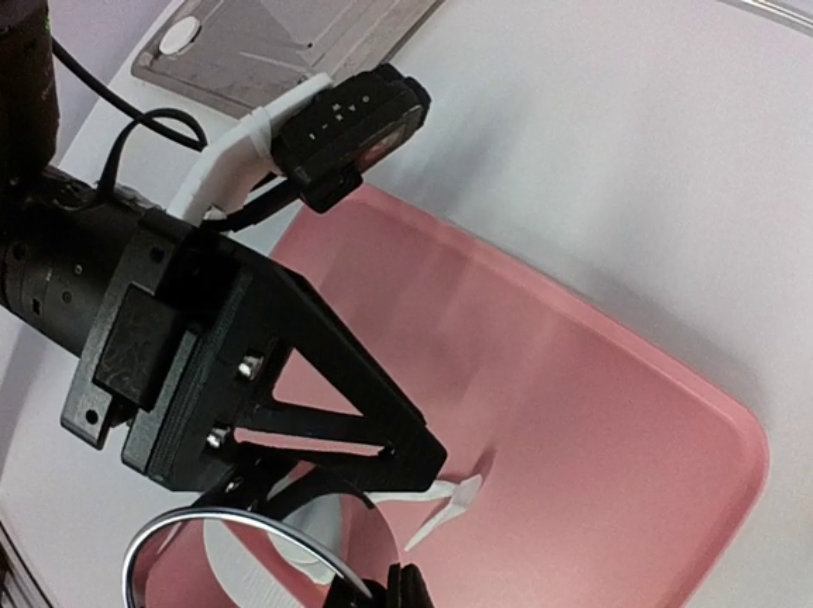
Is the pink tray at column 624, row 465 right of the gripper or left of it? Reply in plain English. Looks like right.
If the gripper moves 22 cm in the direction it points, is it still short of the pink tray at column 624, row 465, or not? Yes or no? no
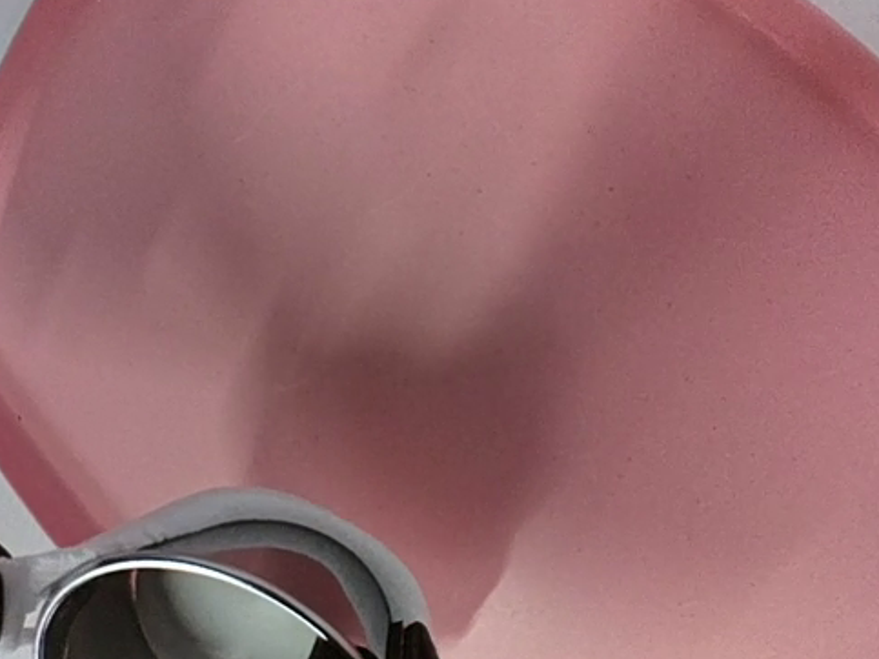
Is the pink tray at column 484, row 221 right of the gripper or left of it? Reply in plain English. Looks like right.
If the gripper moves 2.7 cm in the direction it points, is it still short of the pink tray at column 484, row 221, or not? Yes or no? yes
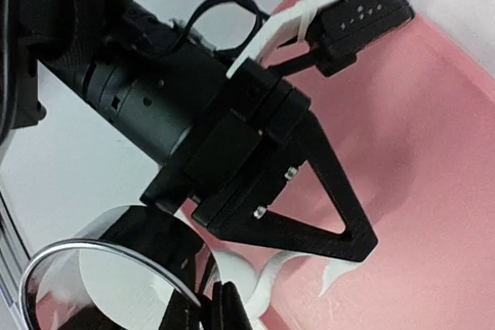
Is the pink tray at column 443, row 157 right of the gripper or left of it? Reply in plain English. Looks like right.
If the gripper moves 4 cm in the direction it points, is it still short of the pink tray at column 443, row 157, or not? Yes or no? yes
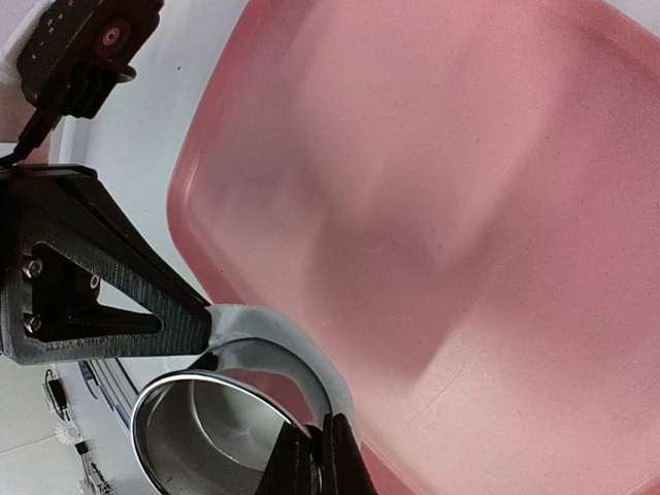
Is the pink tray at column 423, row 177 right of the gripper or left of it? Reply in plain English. Looks like right.
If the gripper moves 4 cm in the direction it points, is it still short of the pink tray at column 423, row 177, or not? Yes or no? yes
